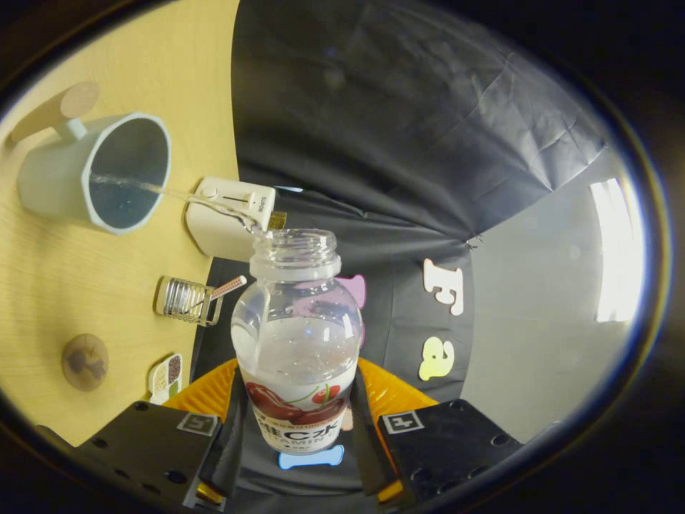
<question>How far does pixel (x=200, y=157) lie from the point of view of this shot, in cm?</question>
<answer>39.8 centimetres.</answer>
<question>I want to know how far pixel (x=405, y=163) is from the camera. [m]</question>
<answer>0.978 metres.</answer>
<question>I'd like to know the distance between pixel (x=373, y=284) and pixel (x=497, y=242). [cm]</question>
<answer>113.5 centimetres.</answer>
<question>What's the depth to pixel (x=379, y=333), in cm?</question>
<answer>95.5 centimetres.</answer>
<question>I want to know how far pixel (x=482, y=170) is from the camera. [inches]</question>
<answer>36.5 inches.</answer>
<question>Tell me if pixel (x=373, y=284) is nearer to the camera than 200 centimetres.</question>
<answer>Yes.</answer>
